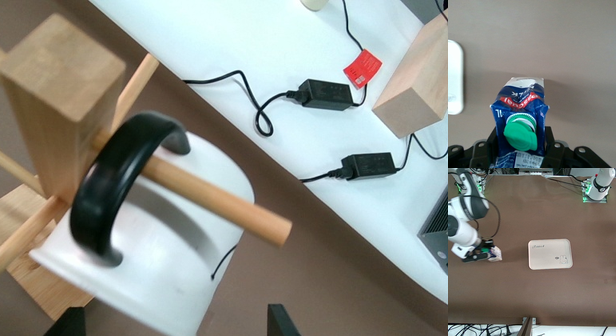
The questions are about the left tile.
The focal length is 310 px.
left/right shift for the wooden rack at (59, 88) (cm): left 2.8
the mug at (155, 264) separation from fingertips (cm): 5.1
